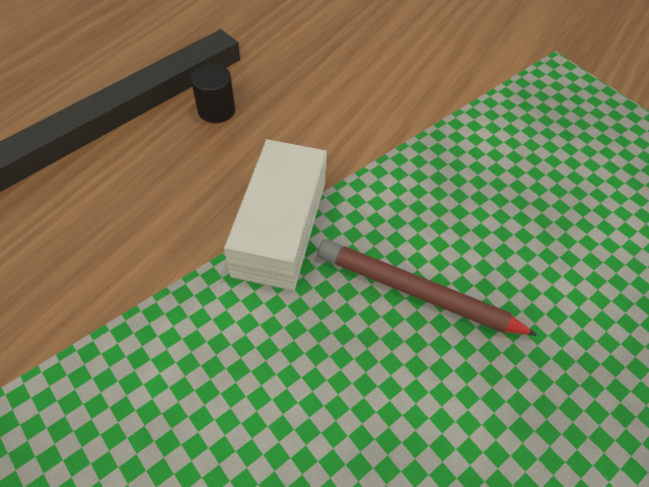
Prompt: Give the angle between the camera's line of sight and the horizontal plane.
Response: approx. 57°

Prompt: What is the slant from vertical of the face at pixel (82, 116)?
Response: approx. 90°

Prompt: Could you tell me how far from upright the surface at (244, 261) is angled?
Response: approx. 0°

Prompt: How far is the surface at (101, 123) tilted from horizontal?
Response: approx. 90°

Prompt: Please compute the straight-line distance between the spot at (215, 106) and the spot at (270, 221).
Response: approx. 10.9 cm

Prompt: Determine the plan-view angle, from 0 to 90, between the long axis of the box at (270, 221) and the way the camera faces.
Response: approx. 9°

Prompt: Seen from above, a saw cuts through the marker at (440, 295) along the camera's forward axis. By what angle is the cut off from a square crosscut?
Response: approx. 25°

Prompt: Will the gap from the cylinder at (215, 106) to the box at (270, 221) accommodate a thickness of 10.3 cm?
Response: no

